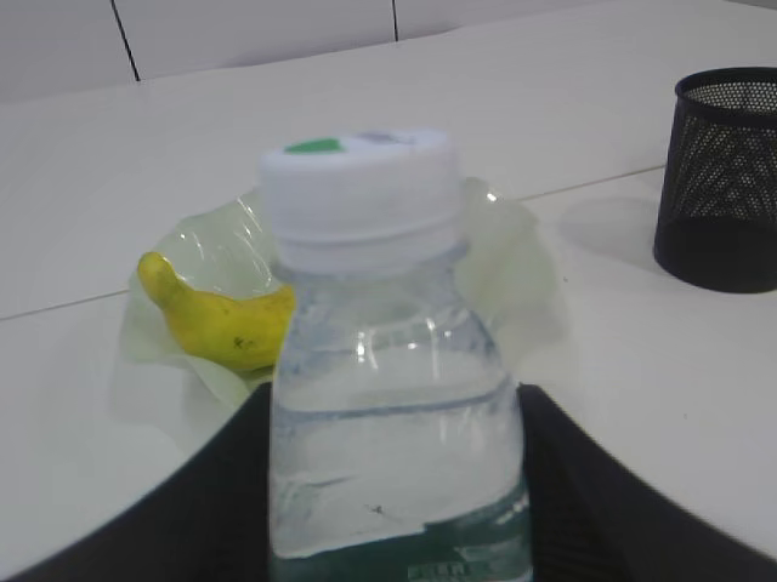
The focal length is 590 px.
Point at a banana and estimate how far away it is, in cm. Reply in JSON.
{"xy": [236, 334], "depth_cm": 28.2}
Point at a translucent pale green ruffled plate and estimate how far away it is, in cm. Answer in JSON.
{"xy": [220, 249], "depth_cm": 36.3}
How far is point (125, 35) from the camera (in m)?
0.858
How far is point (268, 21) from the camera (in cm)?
90.0
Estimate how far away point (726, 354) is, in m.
0.301
